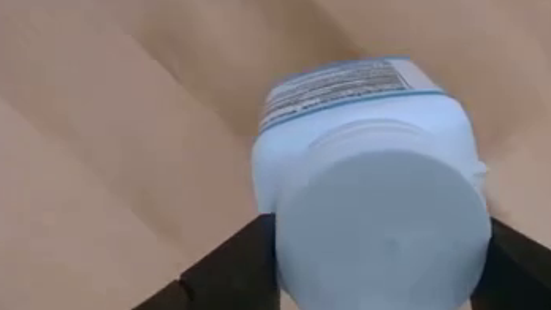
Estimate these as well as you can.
The depth of the white bottle seen at (374, 214) is 85 mm.
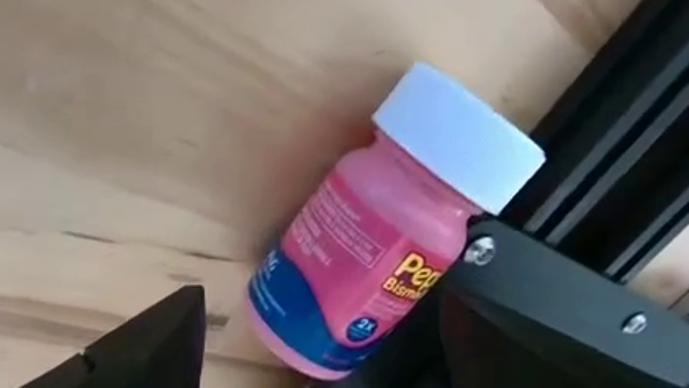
The depth of the pink-labelled bottle seen at (383, 228) is 124 mm.
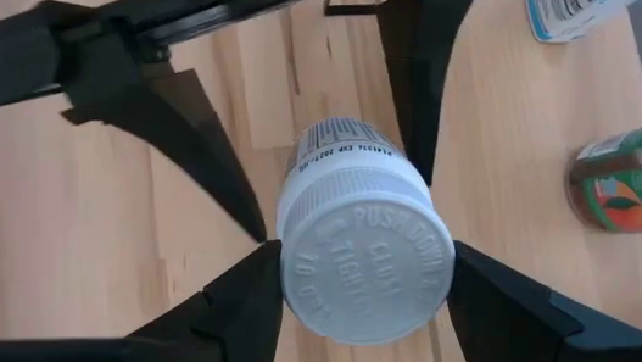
The depth of the white bottle seen at (363, 265) is 92 mm.
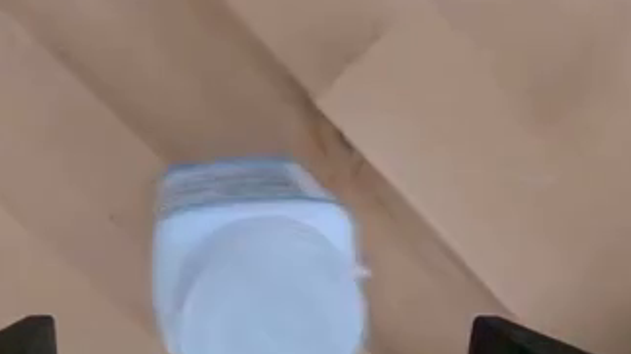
The depth of the spot at (329, 42) is 197 mm.
